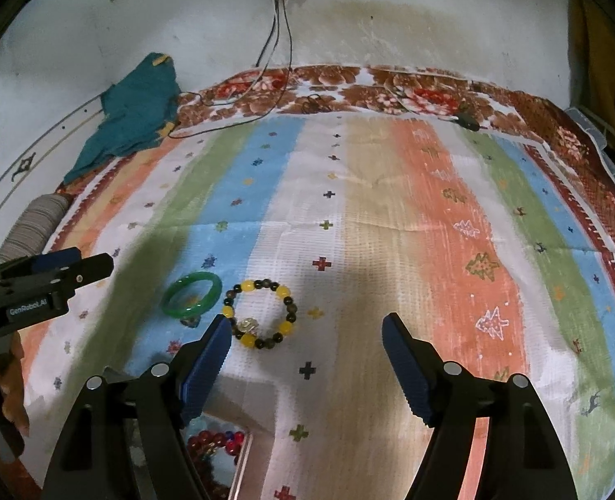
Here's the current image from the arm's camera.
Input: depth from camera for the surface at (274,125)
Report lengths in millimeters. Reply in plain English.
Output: The distance between the lens and the surface at (274,125) is 552 mm.
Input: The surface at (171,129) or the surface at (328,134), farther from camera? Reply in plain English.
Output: Comparing the surface at (328,134) and the surface at (171,129), the more distant object is the surface at (171,129).
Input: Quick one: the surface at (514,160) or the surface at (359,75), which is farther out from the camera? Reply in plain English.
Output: Depth comparison of the surface at (359,75) and the surface at (514,160): the farther is the surface at (359,75).
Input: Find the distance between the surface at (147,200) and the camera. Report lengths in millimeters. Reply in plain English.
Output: Seen from the camera, the surface at (147,200) lies at a depth of 411 mm.
